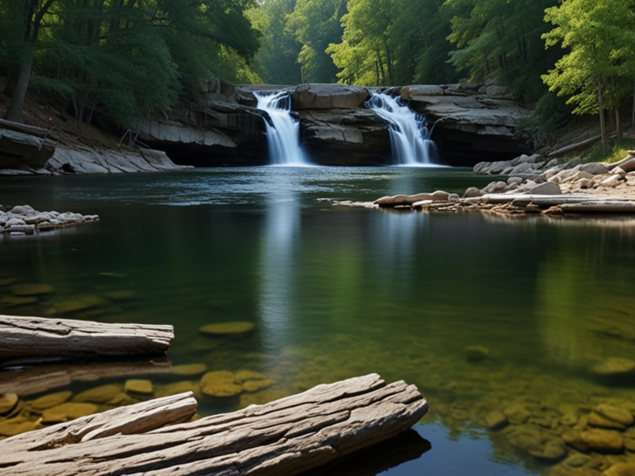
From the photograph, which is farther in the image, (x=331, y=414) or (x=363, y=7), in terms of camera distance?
(x=363, y=7)

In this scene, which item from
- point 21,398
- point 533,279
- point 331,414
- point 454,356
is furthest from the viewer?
point 533,279

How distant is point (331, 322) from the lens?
12.4 feet

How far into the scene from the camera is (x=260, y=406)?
2142 millimetres

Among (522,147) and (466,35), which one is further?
(466,35)

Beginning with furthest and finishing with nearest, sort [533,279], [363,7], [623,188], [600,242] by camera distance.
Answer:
[363,7] > [623,188] > [600,242] > [533,279]

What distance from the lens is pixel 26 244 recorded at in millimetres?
7115

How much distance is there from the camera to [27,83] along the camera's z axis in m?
22.9

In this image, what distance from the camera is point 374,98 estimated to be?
3744 cm

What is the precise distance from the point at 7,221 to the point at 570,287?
26.5ft

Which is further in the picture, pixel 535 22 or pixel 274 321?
pixel 535 22

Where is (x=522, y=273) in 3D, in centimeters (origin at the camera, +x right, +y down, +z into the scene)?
(209, 36, 542)

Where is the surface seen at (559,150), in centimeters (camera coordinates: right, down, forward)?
(1190, -429, 2607)

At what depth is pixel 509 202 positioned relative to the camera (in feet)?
36.2

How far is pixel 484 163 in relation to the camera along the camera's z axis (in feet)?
92.5

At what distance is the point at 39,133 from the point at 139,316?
1998 centimetres

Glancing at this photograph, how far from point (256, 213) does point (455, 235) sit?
14.8 ft

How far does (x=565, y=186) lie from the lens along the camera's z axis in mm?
14714

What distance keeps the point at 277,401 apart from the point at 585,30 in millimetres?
22982

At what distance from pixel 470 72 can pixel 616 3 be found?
2340cm

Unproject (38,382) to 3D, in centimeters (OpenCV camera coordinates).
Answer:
(-144, 74, 272)

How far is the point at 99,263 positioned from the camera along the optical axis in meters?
5.79

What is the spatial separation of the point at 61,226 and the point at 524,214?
847 centimetres
